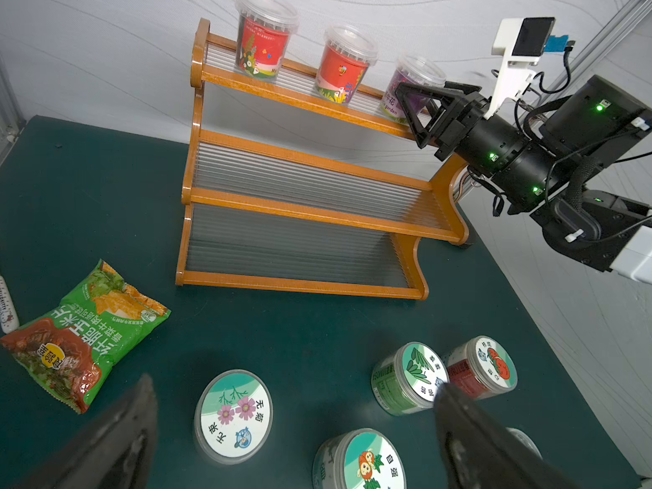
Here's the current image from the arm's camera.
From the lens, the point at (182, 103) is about 22.5 inches away.
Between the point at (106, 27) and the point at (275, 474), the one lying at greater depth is the point at (106, 27).
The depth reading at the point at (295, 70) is 14.7 inches.
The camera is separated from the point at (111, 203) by 18.2 inches.
